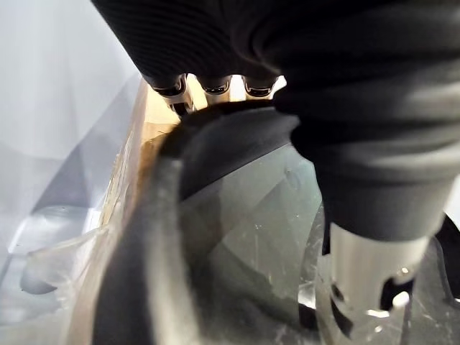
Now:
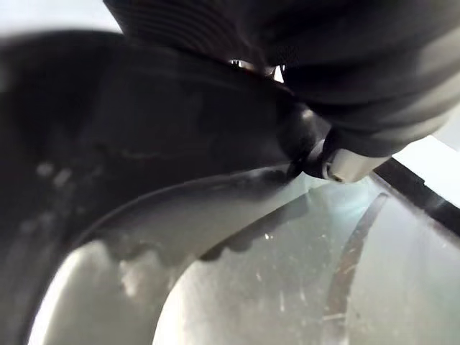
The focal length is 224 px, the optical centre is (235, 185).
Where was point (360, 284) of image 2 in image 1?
[306, 181]
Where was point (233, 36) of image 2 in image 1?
on the gripper
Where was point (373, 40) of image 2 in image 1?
on the gripper
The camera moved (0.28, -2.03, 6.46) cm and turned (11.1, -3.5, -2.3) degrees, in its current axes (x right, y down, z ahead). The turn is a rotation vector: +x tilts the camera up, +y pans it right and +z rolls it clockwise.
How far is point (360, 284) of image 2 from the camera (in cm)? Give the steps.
Match in image 1: (306, 181)
Lens distortion: small
Without the rotation = (306, 181) rotated by (-11.1, 3.5, 2.3) degrees = (322, 228)
Shift in y = 228 − 284 = -56 px
Pixels from centre = 228 − 185 = 43 px
Depth = (focal length × move down − pixels from centre × move ahead) ÷ shift = (224 × (-2.03) − 43 × 6.46) ÷ (-56) = (-454.72 − 277.78) ÷ (-56) = -732.5 ÷ (-56) = 13.1 cm
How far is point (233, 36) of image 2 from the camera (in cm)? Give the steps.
Match in image 1: it moves with the camera, so can't triangulate
Depth by eye ≈ 6.1 cm
